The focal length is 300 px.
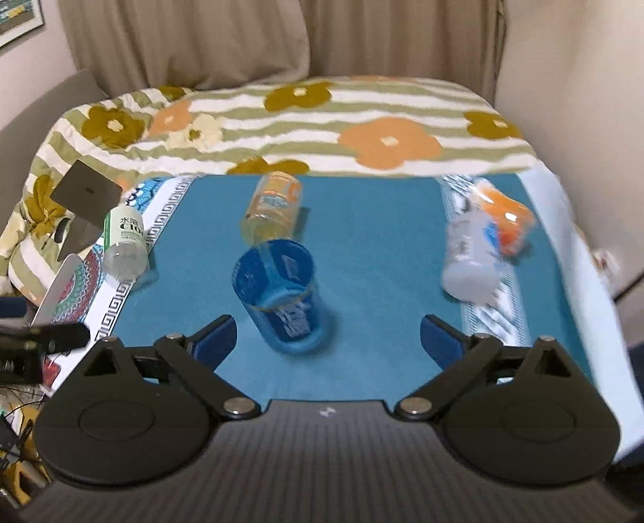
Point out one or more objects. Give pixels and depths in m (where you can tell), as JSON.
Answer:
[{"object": "teal cloth", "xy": [370, 249], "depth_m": 0.334}, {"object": "blue translucent cup", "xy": [282, 297]}]

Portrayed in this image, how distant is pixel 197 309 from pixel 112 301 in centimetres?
13.6

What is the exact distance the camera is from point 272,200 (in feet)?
1.029

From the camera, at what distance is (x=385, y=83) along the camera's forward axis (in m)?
1.052

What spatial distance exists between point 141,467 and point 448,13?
1544 millimetres

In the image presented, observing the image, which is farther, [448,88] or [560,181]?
[448,88]

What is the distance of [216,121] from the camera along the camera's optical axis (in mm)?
1004

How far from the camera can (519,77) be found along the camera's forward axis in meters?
0.877

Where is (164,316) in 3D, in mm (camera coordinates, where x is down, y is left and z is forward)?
(74, 182, 297)

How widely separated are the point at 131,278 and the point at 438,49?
1474mm

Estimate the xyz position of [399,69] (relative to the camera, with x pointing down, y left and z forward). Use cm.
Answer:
(-86.1, -34.8, 122.1)

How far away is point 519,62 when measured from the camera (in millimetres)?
848

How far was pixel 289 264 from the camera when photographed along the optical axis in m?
0.257

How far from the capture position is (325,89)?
1.015 metres

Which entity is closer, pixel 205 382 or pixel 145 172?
pixel 205 382

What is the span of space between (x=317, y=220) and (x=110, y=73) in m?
1.706

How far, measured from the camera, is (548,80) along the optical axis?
70.2 cm

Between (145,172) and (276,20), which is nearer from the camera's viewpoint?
(145,172)
